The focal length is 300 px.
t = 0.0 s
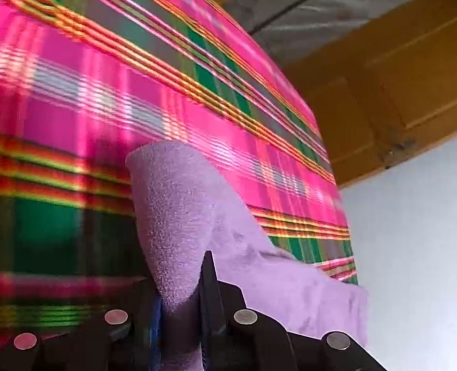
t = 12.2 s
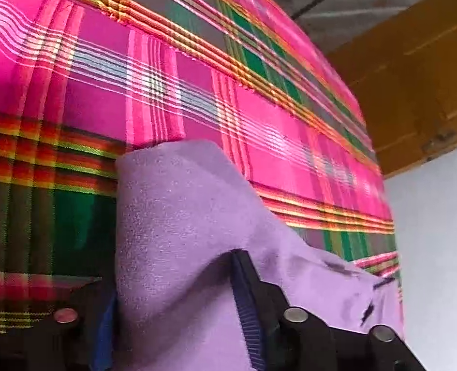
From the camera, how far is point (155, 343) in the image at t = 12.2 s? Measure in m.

Close to 0.09 meters.

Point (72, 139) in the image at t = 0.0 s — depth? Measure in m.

0.15 meters.

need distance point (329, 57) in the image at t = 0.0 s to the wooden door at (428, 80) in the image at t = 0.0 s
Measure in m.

I'd say 0.74 meters.

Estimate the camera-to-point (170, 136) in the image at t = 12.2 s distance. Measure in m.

It's 0.17 meters away.

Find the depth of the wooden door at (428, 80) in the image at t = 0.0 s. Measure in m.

Approximately 1.21 meters.

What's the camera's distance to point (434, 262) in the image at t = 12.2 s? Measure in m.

It's roughly 1.11 meters from the lens.

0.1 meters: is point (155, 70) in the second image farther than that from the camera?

yep

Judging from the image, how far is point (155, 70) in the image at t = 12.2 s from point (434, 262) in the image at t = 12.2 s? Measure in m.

~1.45 meters

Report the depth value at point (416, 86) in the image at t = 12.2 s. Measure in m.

1.26 meters or so.

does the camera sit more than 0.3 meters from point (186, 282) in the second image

nope

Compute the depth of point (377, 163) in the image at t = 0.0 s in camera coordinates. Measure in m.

1.26 meters, roughly.

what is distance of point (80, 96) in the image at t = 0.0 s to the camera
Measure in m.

0.17 meters from the camera.

